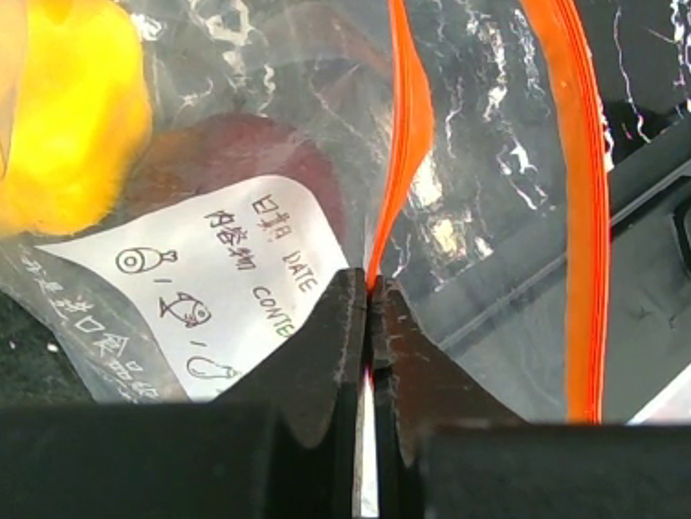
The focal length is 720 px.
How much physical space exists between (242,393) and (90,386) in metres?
0.247

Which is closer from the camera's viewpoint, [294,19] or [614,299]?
[294,19]

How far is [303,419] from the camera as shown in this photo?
0.258ft

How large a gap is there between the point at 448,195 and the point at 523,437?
35.5 centimetres

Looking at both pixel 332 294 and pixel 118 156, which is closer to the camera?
pixel 332 294

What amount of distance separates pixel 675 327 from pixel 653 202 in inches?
3.52

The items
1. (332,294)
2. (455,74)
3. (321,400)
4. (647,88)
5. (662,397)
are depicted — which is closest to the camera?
(321,400)

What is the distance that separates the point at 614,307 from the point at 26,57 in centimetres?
37.0

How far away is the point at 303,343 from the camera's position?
0.350 feet

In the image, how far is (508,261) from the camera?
0.413 meters

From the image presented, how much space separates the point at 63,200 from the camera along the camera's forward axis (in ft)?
0.713

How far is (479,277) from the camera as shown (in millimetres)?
405

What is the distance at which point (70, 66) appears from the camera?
0.215 m

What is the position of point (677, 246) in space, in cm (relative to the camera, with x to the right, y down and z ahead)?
(22.4, -0.9, 47.1)

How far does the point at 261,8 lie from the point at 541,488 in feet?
1.031

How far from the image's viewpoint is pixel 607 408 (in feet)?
1.516

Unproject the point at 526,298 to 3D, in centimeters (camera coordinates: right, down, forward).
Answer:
(10.8, 2.2, 42.3)

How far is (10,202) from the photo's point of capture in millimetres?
218

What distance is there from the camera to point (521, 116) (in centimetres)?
39.8

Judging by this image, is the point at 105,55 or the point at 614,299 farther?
the point at 614,299

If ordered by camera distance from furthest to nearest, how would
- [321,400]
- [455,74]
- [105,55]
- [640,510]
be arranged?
[455,74]
[105,55]
[321,400]
[640,510]

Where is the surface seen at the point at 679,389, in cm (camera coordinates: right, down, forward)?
(23.4, 9.1, 49.7)

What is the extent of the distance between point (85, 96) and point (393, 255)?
195 mm
